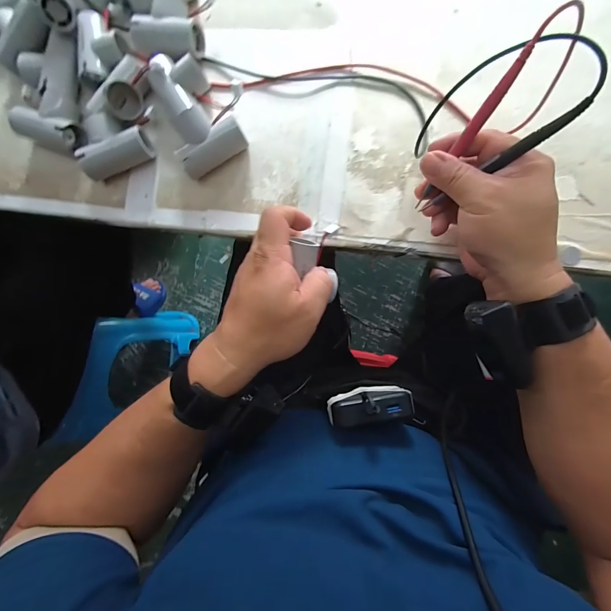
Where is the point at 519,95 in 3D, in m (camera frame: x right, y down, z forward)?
(0.218, -0.214, 0.319)

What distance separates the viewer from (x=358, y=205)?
33.3 cm

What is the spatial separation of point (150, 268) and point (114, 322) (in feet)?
1.38

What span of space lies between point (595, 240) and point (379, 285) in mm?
759

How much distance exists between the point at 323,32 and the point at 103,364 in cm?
75.6

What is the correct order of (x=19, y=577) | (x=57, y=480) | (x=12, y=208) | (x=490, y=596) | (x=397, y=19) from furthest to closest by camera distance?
(x=12, y=208)
(x=397, y=19)
(x=57, y=480)
(x=19, y=577)
(x=490, y=596)

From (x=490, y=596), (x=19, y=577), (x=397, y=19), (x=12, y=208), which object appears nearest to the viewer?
(x=490, y=596)

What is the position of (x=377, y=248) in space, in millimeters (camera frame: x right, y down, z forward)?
(76, -59, 330)

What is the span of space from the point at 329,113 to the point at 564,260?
27.9 centimetres

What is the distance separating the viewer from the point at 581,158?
308 mm

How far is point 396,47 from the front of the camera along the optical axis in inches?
13.44

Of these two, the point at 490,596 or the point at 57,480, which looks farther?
the point at 57,480

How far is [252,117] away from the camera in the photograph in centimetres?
35.4

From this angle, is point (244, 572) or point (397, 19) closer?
point (244, 572)

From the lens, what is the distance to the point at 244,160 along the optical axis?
1.170 ft

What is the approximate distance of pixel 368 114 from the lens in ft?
1.10

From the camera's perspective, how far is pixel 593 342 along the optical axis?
0.749ft

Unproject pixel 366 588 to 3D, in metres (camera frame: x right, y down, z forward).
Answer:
(0.036, 0.165, 0.186)

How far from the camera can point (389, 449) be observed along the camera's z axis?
28.1 cm

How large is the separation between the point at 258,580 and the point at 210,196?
341mm

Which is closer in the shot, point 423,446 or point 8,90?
point 423,446

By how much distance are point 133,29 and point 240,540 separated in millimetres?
498

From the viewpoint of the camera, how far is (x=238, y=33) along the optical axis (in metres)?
0.37
